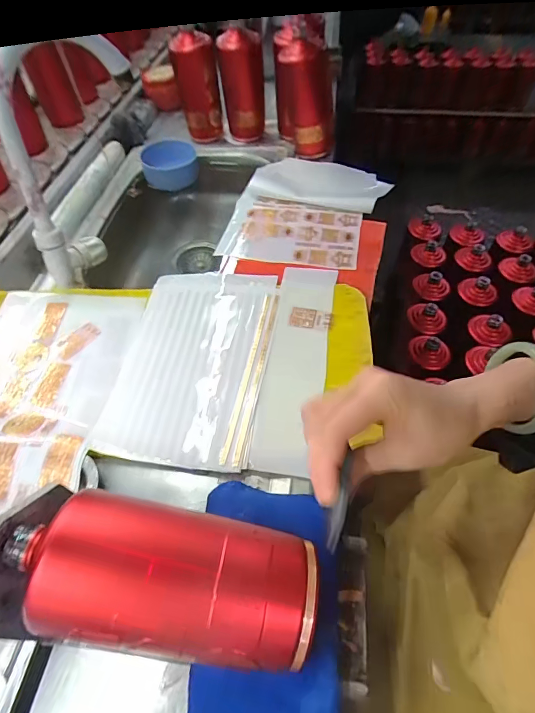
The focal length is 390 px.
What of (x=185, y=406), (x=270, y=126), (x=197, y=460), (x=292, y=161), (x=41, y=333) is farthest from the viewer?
(x=270, y=126)

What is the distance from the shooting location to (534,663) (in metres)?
0.183

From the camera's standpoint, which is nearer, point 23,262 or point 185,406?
point 185,406

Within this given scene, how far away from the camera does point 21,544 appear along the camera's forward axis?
0.254 m

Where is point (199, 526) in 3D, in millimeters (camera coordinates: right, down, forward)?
(-46, 114, 263)

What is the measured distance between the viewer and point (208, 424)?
42.1cm

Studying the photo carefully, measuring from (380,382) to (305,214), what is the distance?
1.512ft

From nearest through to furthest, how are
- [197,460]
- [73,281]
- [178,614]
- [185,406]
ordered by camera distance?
[178,614], [197,460], [185,406], [73,281]

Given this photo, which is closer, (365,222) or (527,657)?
(527,657)

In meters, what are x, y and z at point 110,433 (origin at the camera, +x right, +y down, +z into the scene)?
(-0.169, 0.084, 0.421)

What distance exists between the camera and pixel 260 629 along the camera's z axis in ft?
0.763

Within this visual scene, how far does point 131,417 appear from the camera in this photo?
0.436 metres

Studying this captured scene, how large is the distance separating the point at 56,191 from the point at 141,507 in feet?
2.338

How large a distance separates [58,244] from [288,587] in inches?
19.40

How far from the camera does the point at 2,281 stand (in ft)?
1.890

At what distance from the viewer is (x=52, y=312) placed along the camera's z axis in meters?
0.537

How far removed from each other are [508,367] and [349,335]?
0.186 m

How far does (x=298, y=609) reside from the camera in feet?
0.792

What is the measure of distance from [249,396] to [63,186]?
2.003 feet

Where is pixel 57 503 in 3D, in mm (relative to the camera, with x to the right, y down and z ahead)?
(-152, 106, 283)

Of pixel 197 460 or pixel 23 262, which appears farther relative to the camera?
pixel 23 262

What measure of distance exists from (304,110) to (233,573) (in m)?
0.665

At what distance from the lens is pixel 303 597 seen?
0.804 ft
